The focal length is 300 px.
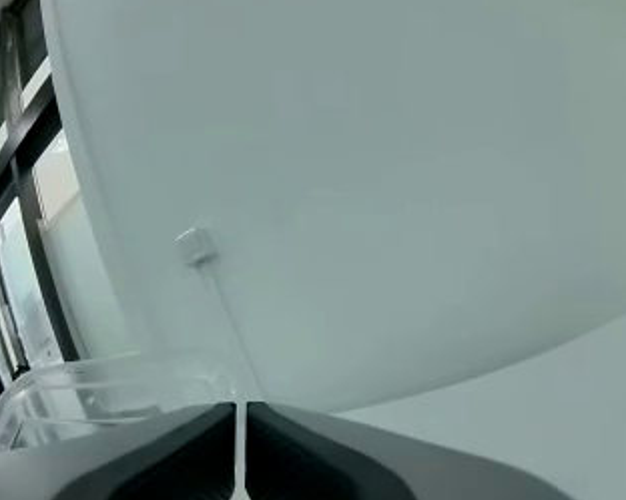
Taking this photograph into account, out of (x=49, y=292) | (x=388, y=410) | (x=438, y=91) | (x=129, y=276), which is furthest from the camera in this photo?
(x=49, y=292)

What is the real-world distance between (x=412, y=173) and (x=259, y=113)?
1.306 feet

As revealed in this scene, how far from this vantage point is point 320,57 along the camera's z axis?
687mm

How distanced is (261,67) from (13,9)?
3637 millimetres

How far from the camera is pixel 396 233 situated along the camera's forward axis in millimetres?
670

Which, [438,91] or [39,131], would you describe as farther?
[39,131]

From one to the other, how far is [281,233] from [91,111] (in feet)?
2.934

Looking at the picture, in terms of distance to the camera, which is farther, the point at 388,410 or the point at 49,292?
the point at 49,292

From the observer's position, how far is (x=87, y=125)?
2.885ft

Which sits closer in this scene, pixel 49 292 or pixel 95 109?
pixel 95 109

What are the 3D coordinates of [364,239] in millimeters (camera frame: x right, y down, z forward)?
(115, -22, 686)

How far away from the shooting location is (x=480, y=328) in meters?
0.633

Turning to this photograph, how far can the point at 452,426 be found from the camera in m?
0.434

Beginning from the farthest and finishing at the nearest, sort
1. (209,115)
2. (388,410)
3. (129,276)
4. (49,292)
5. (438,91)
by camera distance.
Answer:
(49,292) → (129,276) → (209,115) → (438,91) → (388,410)

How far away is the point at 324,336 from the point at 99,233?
0.816 meters

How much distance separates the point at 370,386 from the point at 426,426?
0.232 metres

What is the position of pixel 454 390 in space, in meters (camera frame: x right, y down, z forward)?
(0.272, 0.256, 0.531)

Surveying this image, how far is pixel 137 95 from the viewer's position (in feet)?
2.675

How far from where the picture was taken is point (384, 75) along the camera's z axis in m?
0.659

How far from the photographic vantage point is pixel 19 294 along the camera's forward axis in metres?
1.534

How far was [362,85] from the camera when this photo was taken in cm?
67.0

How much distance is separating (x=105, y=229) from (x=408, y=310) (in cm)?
94.7

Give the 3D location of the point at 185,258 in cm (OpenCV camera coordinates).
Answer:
(-35.1, 2.2, 78.3)
